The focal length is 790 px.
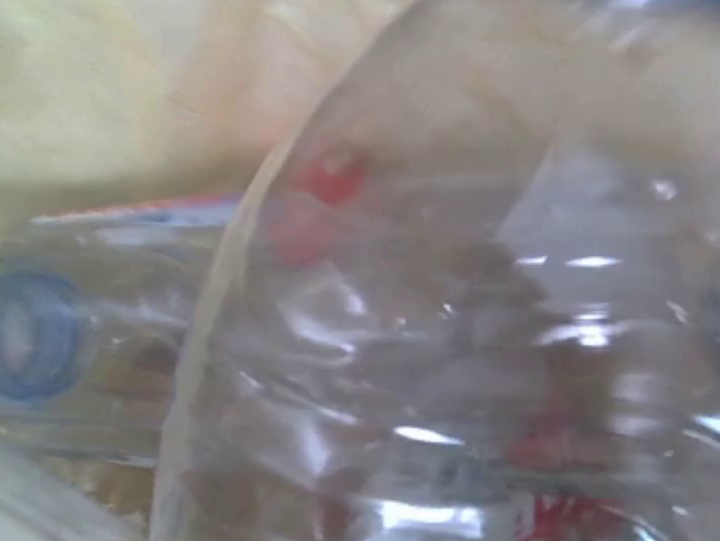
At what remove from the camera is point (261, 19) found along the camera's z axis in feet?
0.478

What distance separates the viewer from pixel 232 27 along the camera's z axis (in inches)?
5.82

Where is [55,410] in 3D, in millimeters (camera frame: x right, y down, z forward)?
(-54, 25, 145)

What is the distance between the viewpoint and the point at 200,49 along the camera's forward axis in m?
0.152

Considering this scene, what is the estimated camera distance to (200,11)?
145 millimetres

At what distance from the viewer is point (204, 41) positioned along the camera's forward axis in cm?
15.1

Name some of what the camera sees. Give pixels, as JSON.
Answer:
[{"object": "clear bottle", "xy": [531, 330]}]

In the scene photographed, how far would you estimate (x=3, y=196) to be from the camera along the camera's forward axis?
179 millimetres

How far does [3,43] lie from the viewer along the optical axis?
0.149 m

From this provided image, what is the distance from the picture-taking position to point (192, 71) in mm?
157

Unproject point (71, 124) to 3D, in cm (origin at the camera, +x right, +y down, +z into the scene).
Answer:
(-5.8, -3.0, 16.6)
